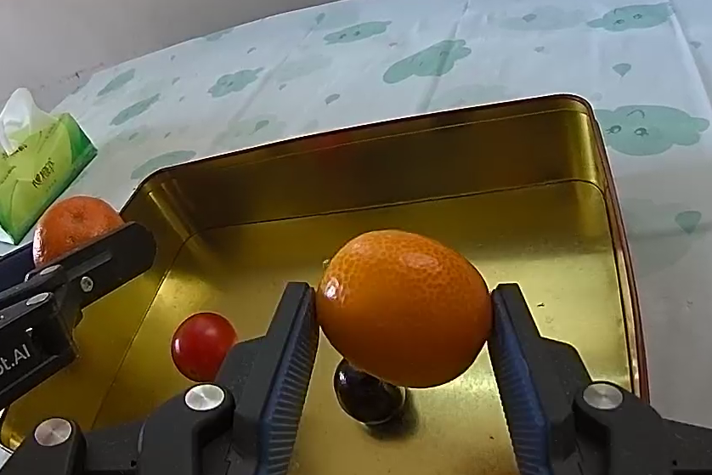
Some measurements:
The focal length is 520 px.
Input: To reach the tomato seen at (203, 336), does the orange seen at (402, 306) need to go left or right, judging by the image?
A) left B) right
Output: A
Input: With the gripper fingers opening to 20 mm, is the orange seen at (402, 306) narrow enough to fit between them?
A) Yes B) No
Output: B
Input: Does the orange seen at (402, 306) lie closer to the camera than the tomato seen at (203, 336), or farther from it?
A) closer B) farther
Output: A
